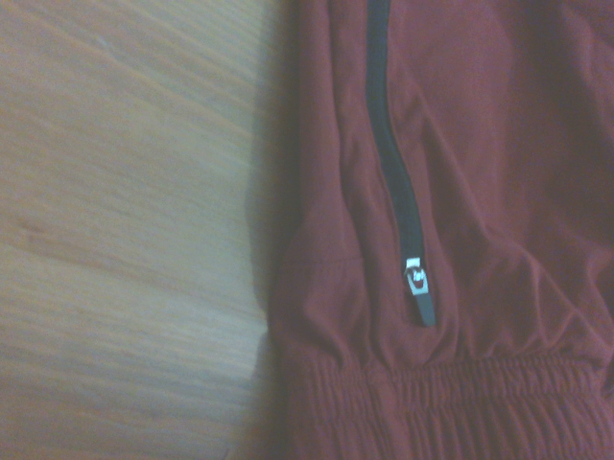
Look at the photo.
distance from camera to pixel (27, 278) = 13.2 centimeters
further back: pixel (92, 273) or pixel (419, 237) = pixel (419, 237)
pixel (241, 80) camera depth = 16.8 centimeters
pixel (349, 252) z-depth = 16.8 centimeters
